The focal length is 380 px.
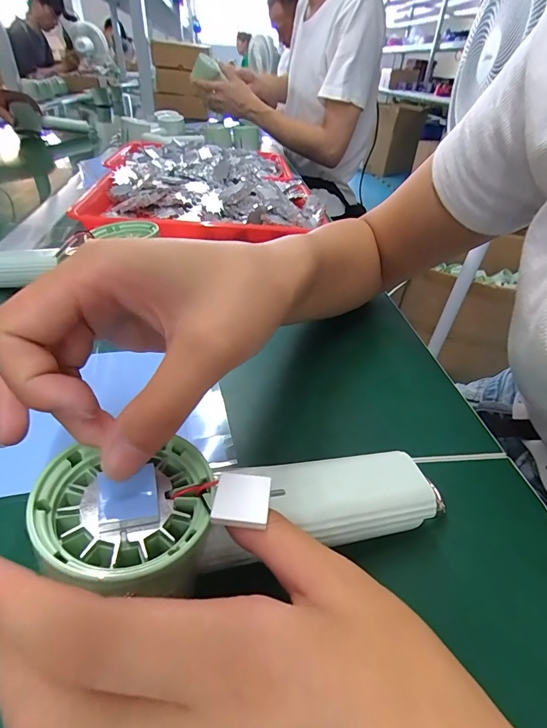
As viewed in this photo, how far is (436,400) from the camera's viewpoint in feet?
0.93

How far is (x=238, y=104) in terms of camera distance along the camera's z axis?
1.02 m

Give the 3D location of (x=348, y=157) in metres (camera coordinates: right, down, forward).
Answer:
(0.201, -0.553, 1.008)

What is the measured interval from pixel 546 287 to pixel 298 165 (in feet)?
3.17

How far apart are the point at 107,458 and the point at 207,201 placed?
0.46m

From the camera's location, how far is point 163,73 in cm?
128.4

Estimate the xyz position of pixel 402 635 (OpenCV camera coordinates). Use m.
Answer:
(0.037, 0.079, 0.109)

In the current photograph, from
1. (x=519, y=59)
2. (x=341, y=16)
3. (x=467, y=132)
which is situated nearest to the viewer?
(x=519, y=59)

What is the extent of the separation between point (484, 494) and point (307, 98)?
103.8 centimetres

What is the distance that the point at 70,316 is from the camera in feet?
0.42

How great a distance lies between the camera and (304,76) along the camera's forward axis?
926 mm

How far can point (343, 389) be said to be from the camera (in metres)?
0.29

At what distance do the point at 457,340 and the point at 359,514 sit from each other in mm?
1325

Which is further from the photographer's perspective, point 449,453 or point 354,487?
point 449,453

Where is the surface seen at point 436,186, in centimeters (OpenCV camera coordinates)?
(11.7, -12.7, 26.8)

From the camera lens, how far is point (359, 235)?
1.051 feet

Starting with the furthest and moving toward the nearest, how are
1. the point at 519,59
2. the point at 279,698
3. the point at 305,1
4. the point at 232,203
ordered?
the point at 305,1
the point at 232,203
the point at 519,59
the point at 279,698

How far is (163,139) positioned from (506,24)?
0.70 meters

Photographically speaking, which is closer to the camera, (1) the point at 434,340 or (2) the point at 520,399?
(2) the point at 520,399

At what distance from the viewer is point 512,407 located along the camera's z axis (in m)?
0.33

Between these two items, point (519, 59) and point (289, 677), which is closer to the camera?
point (289, 677)

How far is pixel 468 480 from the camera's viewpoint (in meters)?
0.23

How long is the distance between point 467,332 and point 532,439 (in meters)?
1.15
